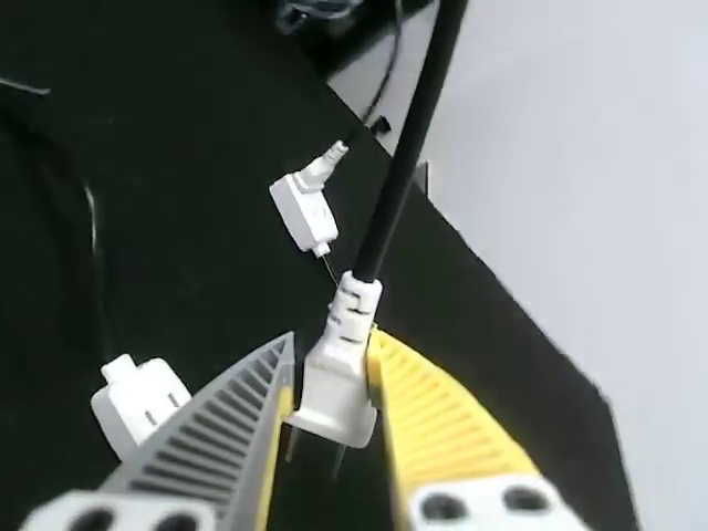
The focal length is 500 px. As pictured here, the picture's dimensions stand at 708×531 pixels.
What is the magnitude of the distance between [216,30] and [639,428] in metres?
0.752

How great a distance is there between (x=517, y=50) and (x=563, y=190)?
1.191ft

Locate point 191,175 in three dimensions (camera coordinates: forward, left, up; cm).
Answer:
(30.2, 9.0, 5.1)

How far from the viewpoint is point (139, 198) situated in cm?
26.6

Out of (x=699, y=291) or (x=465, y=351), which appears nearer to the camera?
(x=465, y=351)

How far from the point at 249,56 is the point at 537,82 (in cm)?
80.6

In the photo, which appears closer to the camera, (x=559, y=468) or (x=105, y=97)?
(x=105, y=97)

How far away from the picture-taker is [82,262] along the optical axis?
0.227m

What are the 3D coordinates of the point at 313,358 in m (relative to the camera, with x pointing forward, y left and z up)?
(0.119, 0.007, -0.023)

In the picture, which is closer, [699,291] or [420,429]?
[420,429]

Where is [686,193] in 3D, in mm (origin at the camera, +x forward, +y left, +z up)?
(790, -540, 105)

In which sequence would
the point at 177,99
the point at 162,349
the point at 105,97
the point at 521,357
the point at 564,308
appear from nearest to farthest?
the point at 162,349, the point at 105,97, the point at 177,99, the point at 521,357, the point at 564,308

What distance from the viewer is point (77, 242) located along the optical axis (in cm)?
23.0

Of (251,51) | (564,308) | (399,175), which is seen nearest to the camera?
(399,175)

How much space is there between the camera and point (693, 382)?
707mm

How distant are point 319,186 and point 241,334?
0.113 meters

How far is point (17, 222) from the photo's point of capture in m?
0.213

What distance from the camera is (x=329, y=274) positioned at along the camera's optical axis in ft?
1.200

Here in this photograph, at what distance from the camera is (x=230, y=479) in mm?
82

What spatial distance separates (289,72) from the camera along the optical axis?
44.6cm

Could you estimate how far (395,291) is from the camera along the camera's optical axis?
1.406 ft

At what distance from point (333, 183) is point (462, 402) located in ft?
1.117

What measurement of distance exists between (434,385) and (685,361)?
78.4 cm
